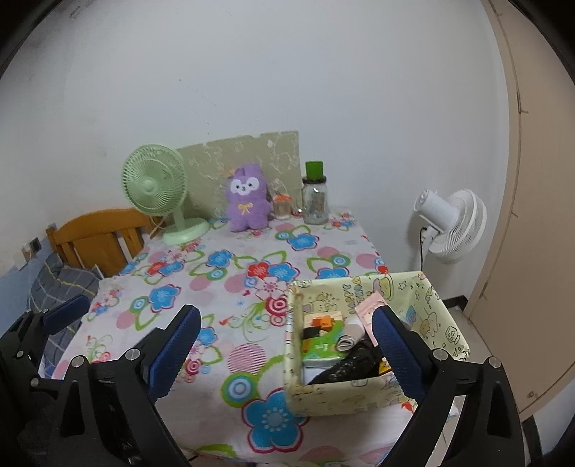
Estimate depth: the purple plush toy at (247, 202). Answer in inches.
25.2 inches

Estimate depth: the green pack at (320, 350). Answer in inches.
9.5 inches

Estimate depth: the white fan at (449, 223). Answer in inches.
23.4 inches

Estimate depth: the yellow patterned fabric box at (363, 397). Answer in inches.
6.1 inches

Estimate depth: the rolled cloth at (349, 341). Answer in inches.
8.4 inches

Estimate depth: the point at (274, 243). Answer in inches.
22.8 inches

